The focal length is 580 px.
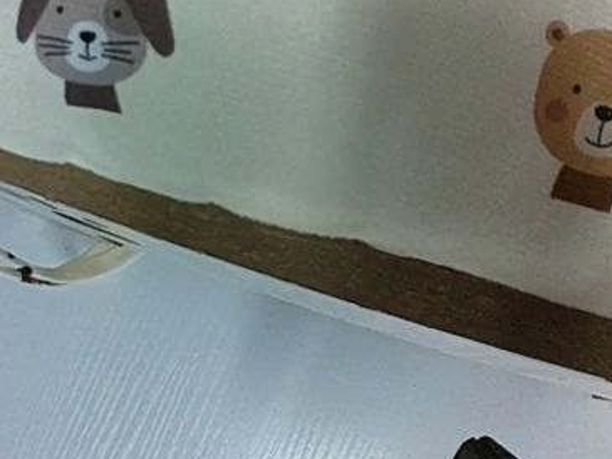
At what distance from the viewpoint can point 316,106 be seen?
0.09 metres

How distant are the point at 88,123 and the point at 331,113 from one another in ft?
0.15

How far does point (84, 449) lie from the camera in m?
0.27

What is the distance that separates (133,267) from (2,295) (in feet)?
0.28

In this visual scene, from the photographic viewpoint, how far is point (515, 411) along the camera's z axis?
253 mm

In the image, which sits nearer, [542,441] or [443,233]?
[443,233]

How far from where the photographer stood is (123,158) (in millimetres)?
104

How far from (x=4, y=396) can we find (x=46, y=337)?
0.04m

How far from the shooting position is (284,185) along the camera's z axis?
0.317 feet

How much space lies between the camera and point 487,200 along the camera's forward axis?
87 millimetres

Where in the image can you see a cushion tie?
(84, 268)

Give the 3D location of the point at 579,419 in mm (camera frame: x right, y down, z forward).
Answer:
(133, 91, 248)

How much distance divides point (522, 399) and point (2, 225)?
0.29 metres

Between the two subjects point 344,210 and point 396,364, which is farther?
point 396,364

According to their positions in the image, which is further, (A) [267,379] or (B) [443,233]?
(A) [267,379]

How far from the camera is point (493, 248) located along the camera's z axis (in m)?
0.09

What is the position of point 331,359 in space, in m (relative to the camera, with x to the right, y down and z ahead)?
(0.013, 0.061, 0.268)

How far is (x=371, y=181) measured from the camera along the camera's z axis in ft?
0.30
